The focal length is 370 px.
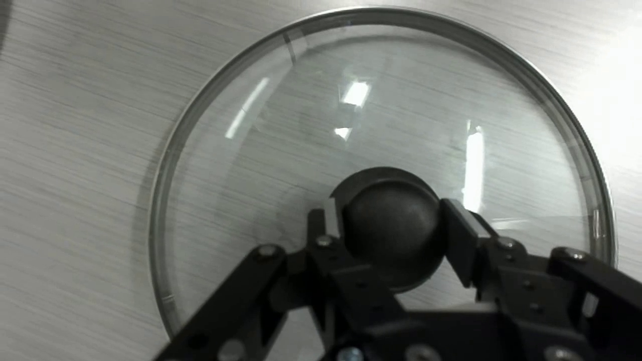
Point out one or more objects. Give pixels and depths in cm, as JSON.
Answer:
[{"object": "lid", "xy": [402, 64], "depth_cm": 22.5}]

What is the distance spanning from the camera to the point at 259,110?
23.0 centimetres

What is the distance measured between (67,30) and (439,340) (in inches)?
11.28

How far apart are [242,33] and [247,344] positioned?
20.1 cm

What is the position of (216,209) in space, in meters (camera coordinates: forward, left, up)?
(0.229, 0.066, -0.017)

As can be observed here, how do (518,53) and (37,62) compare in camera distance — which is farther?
(37,62)

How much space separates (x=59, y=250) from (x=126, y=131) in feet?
0.280

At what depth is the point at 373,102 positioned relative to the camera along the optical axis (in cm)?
22.5

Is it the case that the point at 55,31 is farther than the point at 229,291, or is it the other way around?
the point at 55,31

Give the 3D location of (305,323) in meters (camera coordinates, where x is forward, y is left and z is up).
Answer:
(0.218, 0.010, -0.084)

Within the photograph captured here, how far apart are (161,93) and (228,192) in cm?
7.8

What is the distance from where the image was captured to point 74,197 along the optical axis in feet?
0.767

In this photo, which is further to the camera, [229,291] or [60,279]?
[60,279]

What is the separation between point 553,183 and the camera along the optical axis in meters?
0.214

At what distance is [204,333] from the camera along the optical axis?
0.281 feet

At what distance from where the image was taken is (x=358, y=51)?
0.227 m

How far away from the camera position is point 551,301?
0.302 ft

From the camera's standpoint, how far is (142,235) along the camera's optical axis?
0.749ft
